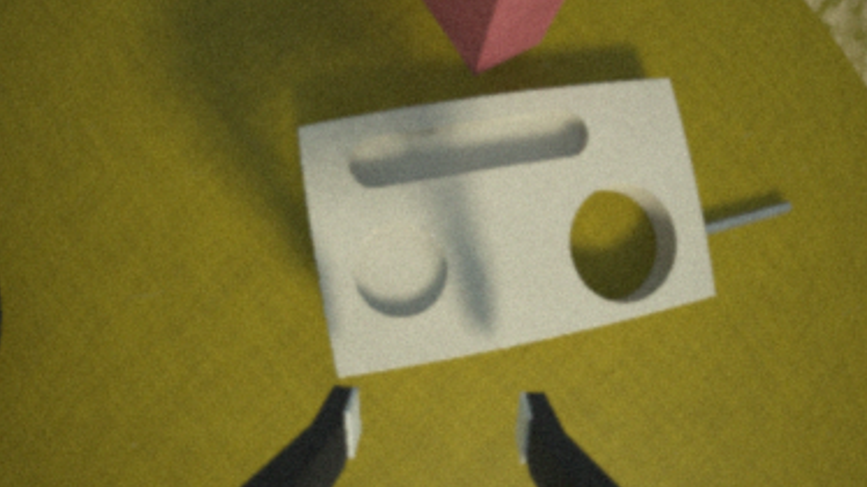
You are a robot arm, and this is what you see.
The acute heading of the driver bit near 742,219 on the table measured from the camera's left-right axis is 12 deg.
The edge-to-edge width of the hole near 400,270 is 3 cm.
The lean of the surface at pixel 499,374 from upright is 90 deg.
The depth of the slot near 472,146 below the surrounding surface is 1 cm.
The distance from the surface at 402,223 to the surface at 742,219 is 15 cm.
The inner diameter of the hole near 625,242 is 5 cm.
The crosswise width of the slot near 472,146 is 2 cm.
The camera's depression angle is 86 deg.
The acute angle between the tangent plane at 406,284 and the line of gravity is 90 deg.
